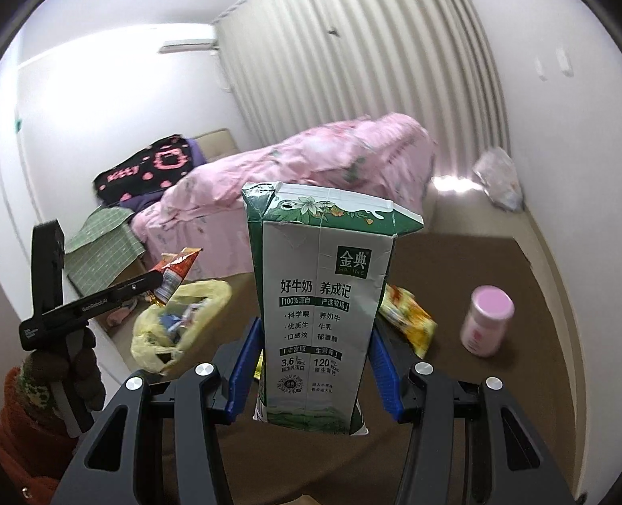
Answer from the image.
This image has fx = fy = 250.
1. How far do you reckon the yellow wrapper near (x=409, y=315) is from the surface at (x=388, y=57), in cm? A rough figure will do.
Approx. 230 centimeters.
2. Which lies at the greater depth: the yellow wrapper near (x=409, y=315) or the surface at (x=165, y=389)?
The yellow wrapper near (x=409, y=315).
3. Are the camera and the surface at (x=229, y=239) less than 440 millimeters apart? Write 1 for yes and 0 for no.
0
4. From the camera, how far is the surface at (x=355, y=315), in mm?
Approx. 100 millimeters.
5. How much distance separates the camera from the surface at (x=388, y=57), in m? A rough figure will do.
Approx. 1.60 meters.
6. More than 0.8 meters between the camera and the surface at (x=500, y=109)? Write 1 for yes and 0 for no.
1
